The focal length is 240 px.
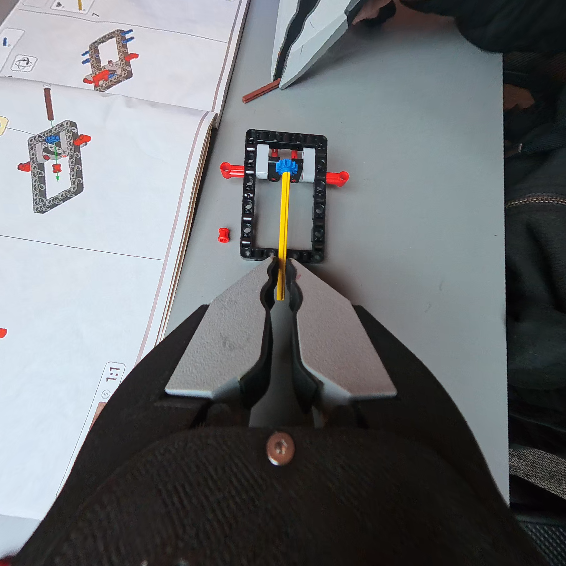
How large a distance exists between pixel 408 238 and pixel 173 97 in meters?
0.219

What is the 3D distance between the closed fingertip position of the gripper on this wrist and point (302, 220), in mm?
42

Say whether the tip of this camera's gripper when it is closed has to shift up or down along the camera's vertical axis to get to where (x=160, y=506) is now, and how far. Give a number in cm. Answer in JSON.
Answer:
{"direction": "down", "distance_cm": 5.5}

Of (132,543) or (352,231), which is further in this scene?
(352,231)

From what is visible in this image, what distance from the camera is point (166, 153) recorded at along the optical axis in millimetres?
171

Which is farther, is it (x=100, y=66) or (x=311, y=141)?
(x=100, y=66)

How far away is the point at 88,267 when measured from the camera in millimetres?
151

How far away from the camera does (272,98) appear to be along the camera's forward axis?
0.207m

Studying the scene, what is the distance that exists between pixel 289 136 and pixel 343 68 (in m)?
0.131

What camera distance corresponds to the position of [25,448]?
122 mm

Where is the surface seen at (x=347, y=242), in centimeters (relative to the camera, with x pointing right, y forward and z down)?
(4.7, 17.4, -2.9)

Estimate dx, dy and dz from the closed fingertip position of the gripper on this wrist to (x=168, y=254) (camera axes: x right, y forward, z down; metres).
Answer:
(-0.075, 0.004, -0.004)

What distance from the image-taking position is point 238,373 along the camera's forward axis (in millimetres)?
69

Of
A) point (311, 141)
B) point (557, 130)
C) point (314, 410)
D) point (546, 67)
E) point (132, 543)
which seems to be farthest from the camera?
point (546, 67)

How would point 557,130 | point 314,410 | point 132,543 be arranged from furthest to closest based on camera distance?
point 557,130
point 314,410
point 132,543

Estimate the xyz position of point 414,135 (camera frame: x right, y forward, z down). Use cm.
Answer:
(11.6, 20.9, -13.0)

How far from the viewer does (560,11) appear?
210 mm

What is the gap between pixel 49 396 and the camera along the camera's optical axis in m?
0.130

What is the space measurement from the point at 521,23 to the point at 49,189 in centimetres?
42.4

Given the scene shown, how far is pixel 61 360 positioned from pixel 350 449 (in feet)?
0.539

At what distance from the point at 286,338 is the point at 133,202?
0.139 m

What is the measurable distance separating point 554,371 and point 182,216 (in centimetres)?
25.6

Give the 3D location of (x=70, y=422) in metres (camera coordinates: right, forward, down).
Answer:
(-0.114, 0.127, 0.075)

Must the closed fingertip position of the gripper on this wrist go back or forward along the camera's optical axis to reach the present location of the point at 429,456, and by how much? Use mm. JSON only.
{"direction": "back", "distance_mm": 101}

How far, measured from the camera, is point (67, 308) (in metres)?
0.143

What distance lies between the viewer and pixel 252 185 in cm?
16.0

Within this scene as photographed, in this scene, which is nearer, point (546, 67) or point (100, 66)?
point (100, 66)
